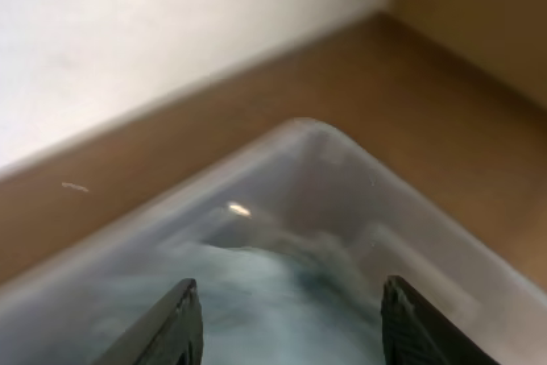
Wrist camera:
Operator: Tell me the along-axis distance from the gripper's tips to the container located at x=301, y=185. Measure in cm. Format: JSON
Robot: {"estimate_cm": 25.6}
